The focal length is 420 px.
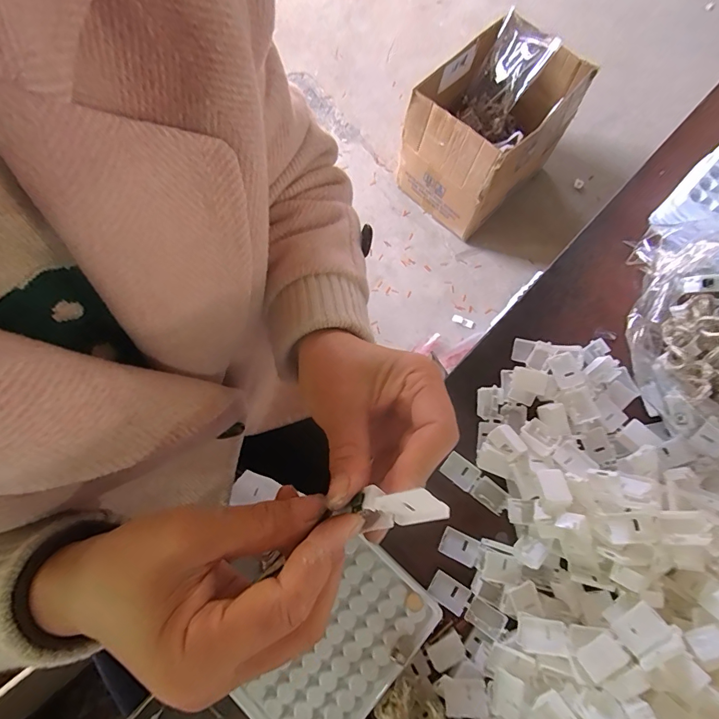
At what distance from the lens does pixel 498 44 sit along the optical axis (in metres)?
1.04

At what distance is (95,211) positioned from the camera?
0.566 feet

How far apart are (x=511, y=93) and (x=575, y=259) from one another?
91.5 cm

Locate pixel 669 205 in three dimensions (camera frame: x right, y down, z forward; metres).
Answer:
(0.270, -0.133, 0.359)

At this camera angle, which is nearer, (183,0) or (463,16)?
(183,0)

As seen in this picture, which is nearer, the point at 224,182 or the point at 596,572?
the point at 224,182

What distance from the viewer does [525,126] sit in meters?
1.16

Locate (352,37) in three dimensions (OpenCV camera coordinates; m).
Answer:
(-0.020, -1.097, 1.435)

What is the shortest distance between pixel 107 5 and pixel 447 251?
3.554ft

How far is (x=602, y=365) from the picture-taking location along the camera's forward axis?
33.1 centimetres

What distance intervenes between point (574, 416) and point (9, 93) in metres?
0.35

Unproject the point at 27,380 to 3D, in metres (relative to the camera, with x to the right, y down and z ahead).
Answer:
(-0.133, 0.009, 0.168)

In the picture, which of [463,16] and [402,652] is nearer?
[402,652]

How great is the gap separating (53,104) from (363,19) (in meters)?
1.68

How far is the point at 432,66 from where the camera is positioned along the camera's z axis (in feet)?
4.43

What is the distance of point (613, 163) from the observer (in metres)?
1.33

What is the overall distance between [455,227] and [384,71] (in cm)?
65.1

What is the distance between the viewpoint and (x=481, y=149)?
3.043 ft

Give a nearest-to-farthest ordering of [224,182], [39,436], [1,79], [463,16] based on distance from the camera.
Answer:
[1,79]
[39,436]
[224,182]
[463,16]

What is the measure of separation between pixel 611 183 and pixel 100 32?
1470mm

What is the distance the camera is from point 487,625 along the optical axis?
290 millimetres

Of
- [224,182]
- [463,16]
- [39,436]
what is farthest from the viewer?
[463,16]

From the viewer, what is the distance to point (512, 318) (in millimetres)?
360
